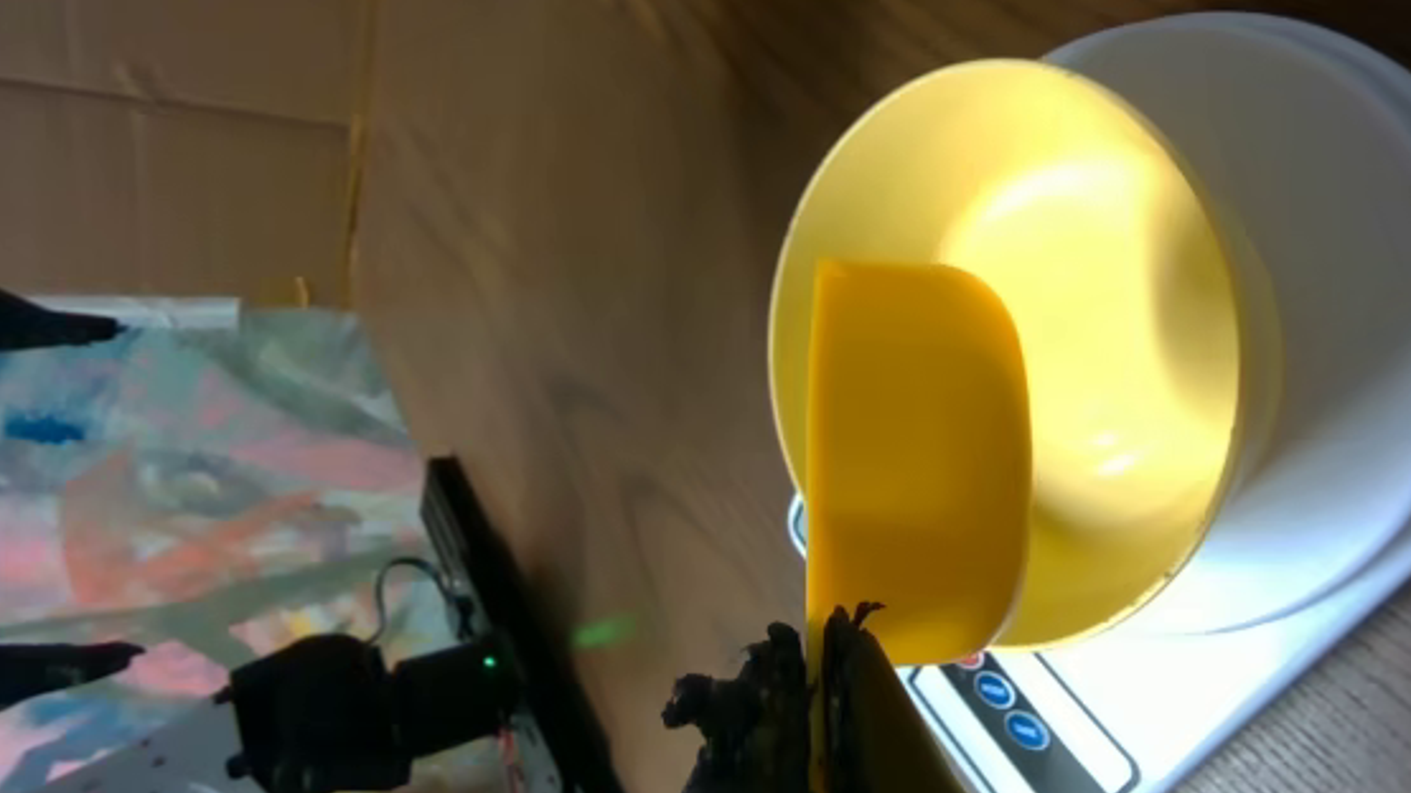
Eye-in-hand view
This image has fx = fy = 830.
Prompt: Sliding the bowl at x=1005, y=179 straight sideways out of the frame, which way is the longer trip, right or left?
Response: Left

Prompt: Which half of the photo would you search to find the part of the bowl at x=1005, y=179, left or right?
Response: Right

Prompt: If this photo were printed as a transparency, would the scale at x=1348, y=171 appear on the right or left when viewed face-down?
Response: Left

